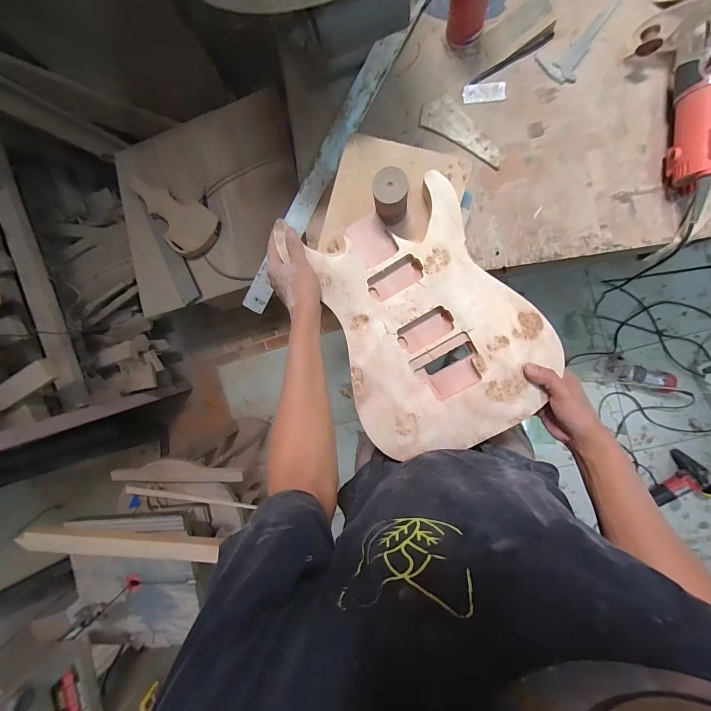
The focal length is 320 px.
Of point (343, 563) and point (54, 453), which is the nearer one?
point (343, 563)

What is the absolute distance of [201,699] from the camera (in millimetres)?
168

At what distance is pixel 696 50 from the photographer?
1.651 ft

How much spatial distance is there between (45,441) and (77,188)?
3.448ft

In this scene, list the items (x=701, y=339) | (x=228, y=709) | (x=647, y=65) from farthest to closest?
(x=701, y=339)
(x=647, y=65)
(x=228, y=709)

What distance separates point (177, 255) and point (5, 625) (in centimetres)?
124.6

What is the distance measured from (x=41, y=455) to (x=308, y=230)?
1.371 meters

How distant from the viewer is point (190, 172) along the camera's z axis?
1.072m

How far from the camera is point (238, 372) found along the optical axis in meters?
1.470

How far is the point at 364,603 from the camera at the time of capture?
203 millimetres

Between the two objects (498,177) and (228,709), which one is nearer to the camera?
(228,709)

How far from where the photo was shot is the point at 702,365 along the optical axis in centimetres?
120.5

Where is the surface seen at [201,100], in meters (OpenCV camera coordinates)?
(-0.533, -0.881, 1.110)

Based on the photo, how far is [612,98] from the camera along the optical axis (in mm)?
564

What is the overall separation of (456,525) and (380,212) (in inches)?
16.60

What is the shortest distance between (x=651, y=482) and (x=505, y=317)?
4.577 ft

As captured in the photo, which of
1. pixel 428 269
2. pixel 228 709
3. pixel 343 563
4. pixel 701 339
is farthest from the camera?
pixel 701 339

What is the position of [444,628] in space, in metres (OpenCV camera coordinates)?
(0.049, 0.152, 0.179)

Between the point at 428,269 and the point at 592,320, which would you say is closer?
the point at 428,269

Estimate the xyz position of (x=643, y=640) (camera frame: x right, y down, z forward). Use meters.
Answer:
(0.153, 0.151, 0.170)

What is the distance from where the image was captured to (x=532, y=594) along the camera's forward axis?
200 mm

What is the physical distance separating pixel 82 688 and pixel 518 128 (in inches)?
49.36

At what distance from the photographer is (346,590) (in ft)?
0.702
